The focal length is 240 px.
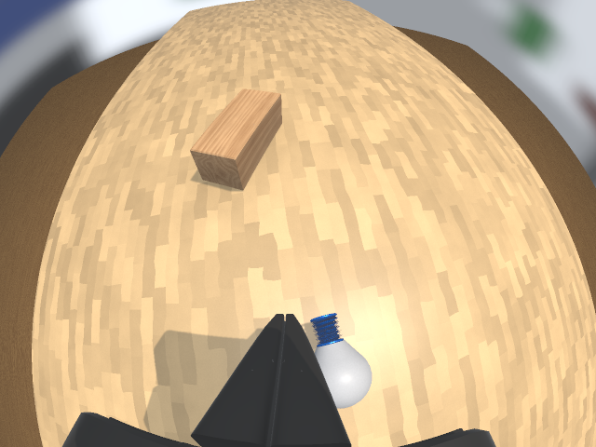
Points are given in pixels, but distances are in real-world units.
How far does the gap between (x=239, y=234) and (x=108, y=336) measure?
13.9cm

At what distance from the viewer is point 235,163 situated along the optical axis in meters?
0.173

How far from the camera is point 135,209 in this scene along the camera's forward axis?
0.630 ft

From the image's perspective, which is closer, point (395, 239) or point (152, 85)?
point (395, 239)

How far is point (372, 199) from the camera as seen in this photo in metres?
0.201

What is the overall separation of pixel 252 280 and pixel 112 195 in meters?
0.177

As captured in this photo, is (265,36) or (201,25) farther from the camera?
(201,25)

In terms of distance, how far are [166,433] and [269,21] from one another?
2.461 ft

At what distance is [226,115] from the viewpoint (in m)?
0.194

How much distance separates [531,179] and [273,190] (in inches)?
13.99

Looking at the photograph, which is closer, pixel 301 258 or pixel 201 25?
pixel 301 258

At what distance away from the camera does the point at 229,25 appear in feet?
1.526

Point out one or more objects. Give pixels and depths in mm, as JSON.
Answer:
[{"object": "block", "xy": [238, 138], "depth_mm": 179}, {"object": "bulb", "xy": [341, 363], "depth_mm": 110}]

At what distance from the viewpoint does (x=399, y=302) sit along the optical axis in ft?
0.522

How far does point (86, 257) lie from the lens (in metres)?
0.166

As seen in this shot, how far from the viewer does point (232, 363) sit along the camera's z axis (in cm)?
13.7

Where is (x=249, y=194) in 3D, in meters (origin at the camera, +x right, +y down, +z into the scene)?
(-0.041, -0.025, 0.201)

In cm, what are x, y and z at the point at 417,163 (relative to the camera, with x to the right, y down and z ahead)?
(12.3, -6.2, 22.6)
